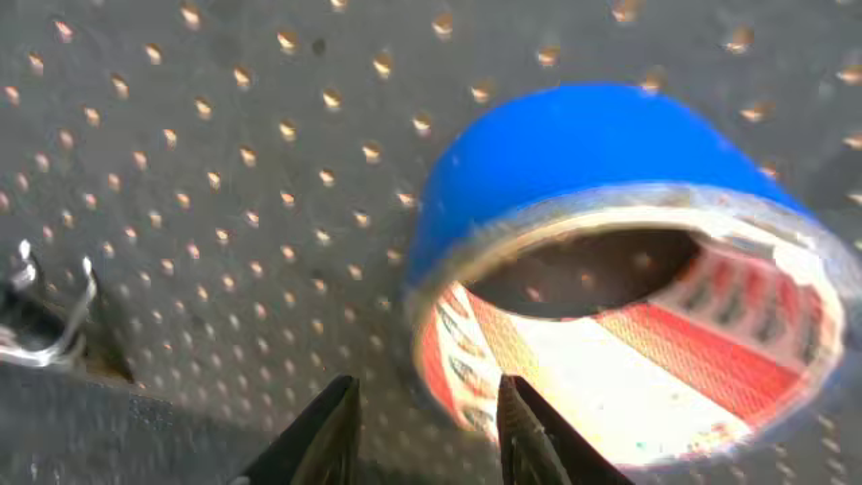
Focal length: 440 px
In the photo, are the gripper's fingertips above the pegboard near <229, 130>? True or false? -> False.
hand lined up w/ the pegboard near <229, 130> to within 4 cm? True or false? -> false
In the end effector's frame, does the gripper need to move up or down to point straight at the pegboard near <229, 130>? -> Move up.
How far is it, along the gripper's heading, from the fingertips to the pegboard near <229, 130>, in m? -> The pegboard near <229, 130>: 0.061 m.
